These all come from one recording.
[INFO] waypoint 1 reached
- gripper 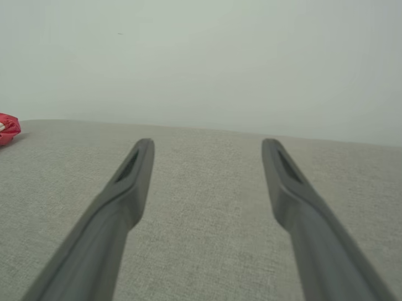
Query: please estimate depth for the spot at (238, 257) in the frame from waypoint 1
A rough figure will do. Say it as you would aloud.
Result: twenty-four centimetres
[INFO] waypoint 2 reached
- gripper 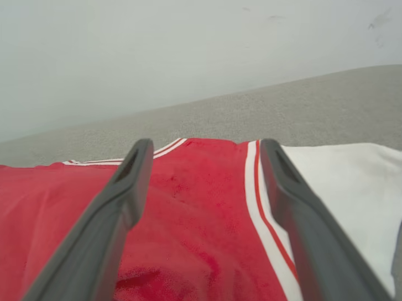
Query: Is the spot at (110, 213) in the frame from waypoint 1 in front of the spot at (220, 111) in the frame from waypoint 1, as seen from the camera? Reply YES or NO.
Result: YES
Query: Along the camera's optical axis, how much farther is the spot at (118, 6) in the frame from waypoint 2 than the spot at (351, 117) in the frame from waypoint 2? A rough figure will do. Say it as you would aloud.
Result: nineteen centimetres
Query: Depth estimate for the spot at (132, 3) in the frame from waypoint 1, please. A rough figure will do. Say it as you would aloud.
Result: fifty-seven centimetres
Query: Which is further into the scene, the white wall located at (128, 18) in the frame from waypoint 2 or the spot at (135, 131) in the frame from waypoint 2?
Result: the white wall located at (128, 18) in the frame from waypoint 2
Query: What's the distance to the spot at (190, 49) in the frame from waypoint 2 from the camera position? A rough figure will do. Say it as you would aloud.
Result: fifty-four centimetres
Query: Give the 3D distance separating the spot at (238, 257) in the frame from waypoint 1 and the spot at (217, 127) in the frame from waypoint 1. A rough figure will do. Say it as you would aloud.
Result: forty-four centimetres
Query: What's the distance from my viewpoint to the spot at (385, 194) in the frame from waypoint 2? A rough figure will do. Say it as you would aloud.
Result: twenty centimetres
